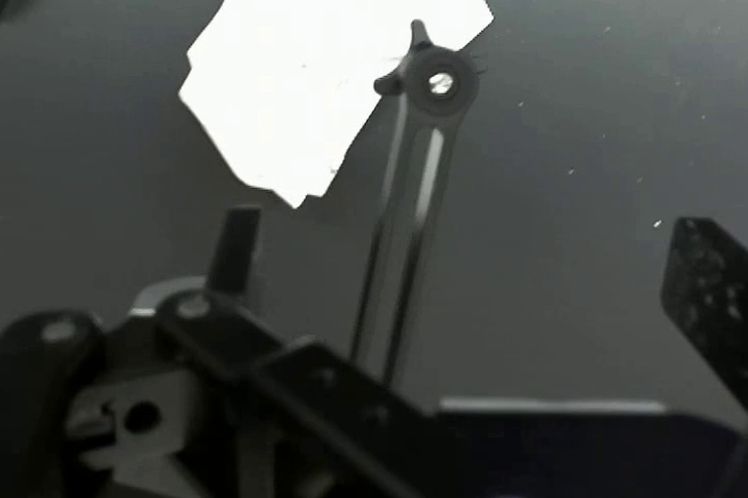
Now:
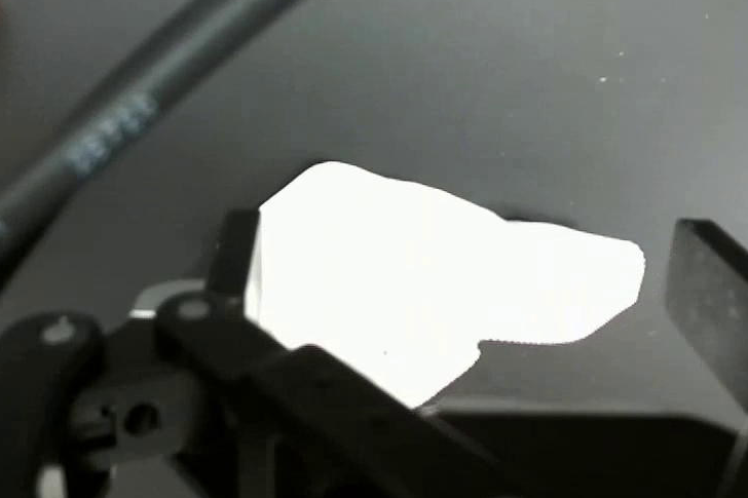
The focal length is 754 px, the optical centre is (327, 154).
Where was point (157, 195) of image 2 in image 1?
[150, 36]
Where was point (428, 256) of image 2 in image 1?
[334, 28]
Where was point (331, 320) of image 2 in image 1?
[285, 89]
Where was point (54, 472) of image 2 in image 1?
on the gripper
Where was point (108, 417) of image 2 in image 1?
on the gripper
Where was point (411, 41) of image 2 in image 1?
out of view
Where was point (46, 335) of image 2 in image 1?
on the gripper
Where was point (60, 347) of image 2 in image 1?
on the gripper
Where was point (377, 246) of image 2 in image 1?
[297, 31]
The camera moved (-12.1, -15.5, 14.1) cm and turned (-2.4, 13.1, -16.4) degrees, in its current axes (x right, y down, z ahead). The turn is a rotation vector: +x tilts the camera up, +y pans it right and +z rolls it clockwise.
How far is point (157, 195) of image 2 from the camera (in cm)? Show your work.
Match in image 1: (150, 36)
Lens distortion: small
With the camera's turn undone = (150, 36) rotated by (2.4, -13.1, 16.4) degrees = (5, -82)
Shift in y = -82 - 195 = -277 px
Pixels from centre = -82 - 154 = -236 px
Depth = (focal length * move down - pixels from centre * move ahead) / shift = (754 * (-15.5) - (-236) * 14.1) / (-277) = (-11687 - (-3327.6)) / (-277) = -8359.4 / (-277) = 30.2 cm
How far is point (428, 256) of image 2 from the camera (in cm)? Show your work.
Match in image 1: (334, 28)
Lens distortion: small
With the camera's turn undone = (334, 28) rotated by (2.4, -13.1, 16.4) degrees = (202, -25)
Shift in y = -25 - 256 = -281 px
Pixels from centre = -25 - 154 = -179 px
Depth = (focal length * move down - pixels from centre * move ahead) / shift = (754 * (-15.5) - (-179) * 14.1) / (-281) = (-11687 - (-2523.9)) / (-281) = -9163.1 / (-281) = 32.6 cm
